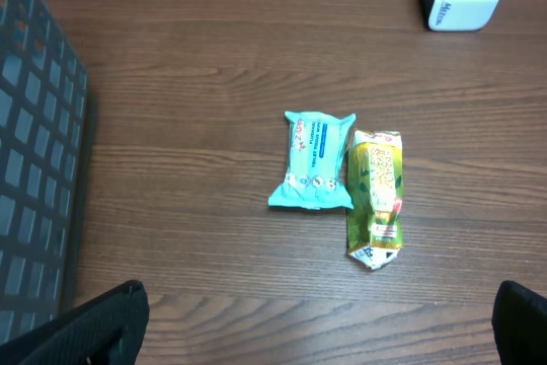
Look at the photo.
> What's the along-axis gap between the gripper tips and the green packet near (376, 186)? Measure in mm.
215
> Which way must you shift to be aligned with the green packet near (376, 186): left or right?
right
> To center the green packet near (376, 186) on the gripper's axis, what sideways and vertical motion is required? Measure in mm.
59 right, 71 down
